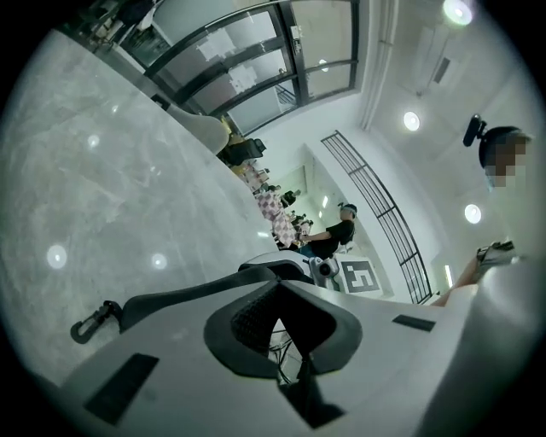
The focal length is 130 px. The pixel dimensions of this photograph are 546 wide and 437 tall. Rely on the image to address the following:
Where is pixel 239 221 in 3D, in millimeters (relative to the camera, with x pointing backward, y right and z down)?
(-410, -118, 12)

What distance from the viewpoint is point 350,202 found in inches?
120.31

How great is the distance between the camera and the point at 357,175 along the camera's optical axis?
320.7 cm

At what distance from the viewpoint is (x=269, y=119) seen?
9.323 feet

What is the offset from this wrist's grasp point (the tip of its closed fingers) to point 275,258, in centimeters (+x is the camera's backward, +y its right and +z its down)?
(-7.2, -0.7, 0.5)

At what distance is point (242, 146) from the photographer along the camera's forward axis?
221.0 cm

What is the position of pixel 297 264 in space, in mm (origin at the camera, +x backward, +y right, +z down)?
(-186, 33, 70)

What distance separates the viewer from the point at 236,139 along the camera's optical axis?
2444 millimetres

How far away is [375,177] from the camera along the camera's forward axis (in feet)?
9.96

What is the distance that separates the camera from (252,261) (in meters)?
0.17

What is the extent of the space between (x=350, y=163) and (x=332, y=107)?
65.83 inches

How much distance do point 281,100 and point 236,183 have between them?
3.30 m

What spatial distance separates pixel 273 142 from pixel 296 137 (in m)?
0.72

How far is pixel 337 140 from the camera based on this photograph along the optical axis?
11.633 feet

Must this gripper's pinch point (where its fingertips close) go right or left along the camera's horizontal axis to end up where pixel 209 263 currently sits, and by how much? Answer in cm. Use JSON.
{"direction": "left", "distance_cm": 12.5}

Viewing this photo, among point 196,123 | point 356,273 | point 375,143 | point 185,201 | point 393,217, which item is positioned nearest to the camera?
point 356,273

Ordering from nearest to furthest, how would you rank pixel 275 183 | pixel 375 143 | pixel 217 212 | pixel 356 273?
pixel 356 273, pixel 217 212, pixel 375 143, pixel 275 183

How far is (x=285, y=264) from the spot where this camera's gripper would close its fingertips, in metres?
0.07

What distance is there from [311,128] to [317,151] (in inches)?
27.59

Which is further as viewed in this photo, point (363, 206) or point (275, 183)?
point (275, 183)

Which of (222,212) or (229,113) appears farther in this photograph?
(229,113)

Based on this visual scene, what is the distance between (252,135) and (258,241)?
330.1 cm

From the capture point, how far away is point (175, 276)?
13.6 centimetres

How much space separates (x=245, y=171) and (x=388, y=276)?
4.51m

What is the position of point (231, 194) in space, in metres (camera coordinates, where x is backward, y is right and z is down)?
(-0.456, -0.161, -0.087)

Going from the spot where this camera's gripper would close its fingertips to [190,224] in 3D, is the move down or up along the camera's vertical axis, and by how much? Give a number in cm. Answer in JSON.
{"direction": "up", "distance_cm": 4.1}

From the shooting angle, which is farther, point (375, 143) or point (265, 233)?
point (375, 143)
